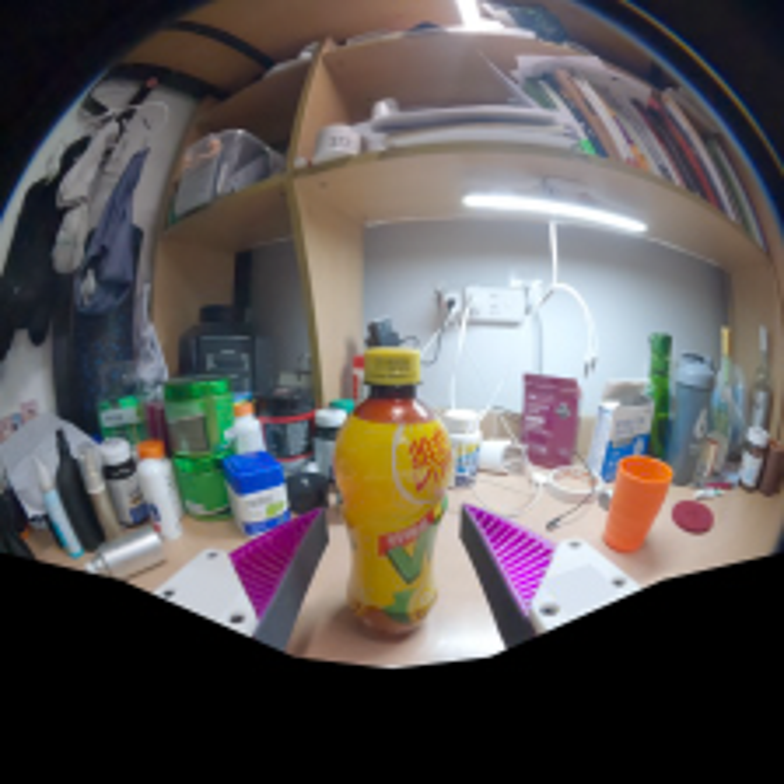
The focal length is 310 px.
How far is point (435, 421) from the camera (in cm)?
15.6
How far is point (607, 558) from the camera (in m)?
0.23
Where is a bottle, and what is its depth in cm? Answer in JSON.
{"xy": [393, 460], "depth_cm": 14.0}
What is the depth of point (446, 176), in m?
0.35
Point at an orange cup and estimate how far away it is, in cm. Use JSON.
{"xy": [642, 484], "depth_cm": 21.2}
